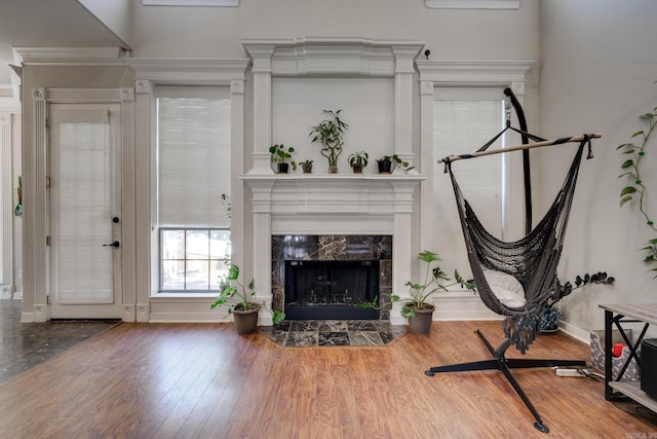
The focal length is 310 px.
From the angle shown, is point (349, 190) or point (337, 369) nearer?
point (337, 369)

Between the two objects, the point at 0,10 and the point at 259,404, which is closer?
the point at 259,404

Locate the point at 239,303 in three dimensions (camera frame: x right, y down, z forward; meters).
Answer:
(-0.88, 0.83, 3.03)

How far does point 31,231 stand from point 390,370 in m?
3.79

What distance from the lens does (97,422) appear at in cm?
171

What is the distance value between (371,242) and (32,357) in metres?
3.04

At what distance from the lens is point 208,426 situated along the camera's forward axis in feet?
5.44

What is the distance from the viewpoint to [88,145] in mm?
3234

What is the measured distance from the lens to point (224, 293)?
9.70ft

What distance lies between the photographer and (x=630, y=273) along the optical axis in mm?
2373

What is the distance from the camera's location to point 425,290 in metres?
3.23

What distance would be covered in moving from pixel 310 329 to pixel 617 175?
2.93 meters

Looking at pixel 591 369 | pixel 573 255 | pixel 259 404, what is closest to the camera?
pixel 259 404

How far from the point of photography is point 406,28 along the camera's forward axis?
3207mm

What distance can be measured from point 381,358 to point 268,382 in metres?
0.90

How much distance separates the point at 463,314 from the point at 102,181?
162 inches

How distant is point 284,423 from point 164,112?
3146 mm

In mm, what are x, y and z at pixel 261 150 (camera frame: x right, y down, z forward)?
(-688, -704, 3129)

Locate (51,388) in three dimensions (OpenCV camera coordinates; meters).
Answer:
(-1.83, 1.12, 2.03)

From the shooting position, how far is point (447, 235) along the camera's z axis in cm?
332

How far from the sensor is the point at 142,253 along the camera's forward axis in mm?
3197

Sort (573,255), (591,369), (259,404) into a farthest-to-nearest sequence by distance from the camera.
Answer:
1. (573,255)
2. (591,369)
3. (259,404)

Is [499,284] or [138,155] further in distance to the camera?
[138,155]
